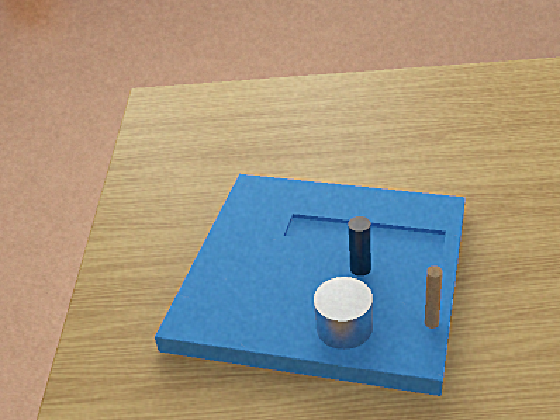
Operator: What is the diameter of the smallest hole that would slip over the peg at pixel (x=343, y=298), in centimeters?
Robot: Approx. 3.6 centimetres
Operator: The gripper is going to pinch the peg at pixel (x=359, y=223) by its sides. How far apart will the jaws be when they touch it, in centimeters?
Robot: Approx. 1.5 centimetres
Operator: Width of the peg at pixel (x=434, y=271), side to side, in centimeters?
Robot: Approx. 0.9 centimetres
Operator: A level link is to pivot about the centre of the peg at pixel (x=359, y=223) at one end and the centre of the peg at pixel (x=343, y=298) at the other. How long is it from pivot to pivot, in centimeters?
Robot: Approx. 5.3 centimetres
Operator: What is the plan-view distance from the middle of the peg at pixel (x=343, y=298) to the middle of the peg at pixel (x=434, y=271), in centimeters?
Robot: Approx. 5.6 centimetres
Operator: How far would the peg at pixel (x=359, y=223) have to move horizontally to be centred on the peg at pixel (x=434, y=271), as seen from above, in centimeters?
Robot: Approx. 6.7 centimetres
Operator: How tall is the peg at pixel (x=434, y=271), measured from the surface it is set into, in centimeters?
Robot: Approx. 4.6 centimetres
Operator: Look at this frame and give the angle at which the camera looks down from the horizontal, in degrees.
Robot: Approx. 40 degrees
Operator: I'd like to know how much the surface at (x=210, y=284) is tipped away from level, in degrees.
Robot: Approx. 0 degrees
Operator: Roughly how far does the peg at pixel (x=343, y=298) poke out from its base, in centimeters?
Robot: Approx. 2.7 centimetres
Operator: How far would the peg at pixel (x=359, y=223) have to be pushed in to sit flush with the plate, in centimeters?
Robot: Approx. 4.2 centimetres
